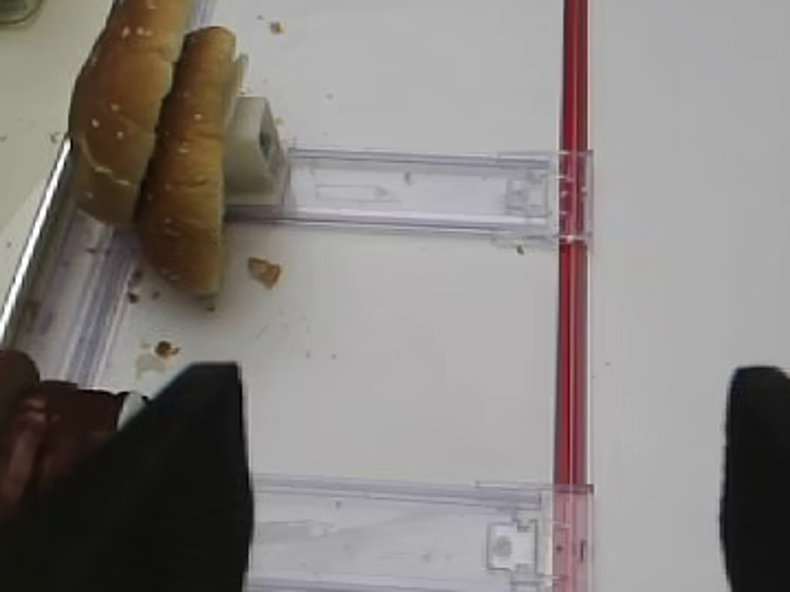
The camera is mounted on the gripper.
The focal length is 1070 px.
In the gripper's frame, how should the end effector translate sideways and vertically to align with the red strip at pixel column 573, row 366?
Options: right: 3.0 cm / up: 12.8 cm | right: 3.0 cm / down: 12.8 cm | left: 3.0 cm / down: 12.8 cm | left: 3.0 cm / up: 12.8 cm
right: 3.0 cm / down: 12.8 cm
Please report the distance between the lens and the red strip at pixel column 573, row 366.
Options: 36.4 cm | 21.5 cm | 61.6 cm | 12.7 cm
36.4 cm
